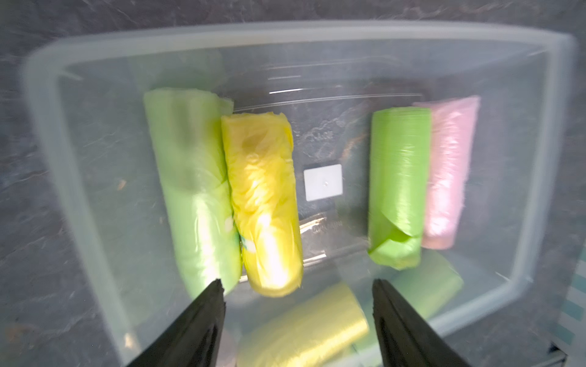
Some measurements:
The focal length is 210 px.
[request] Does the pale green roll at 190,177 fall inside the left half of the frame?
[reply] Yes
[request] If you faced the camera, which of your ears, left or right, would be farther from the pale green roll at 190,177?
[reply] Left
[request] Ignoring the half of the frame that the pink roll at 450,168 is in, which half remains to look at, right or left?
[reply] Left
